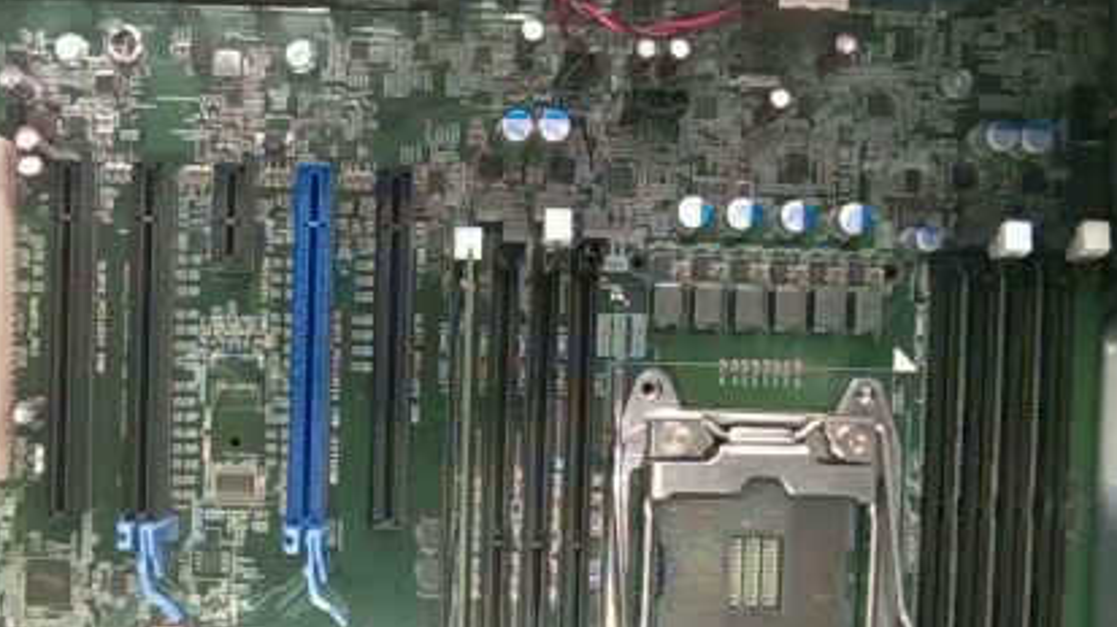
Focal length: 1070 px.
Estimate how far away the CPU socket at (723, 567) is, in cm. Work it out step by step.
True span ≈ 7.6 cm
Edge pixels: (613, 563), (902, 574)
Span in the image = sqrt((902 - 613)^2 + (574 - 563)^2) = 289 px
Depth = focal length * true span / span in the image = 1070 * 7.6 / 289 = 28.1 cm
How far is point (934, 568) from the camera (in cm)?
27.4
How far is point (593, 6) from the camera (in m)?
0.272
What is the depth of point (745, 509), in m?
0.274
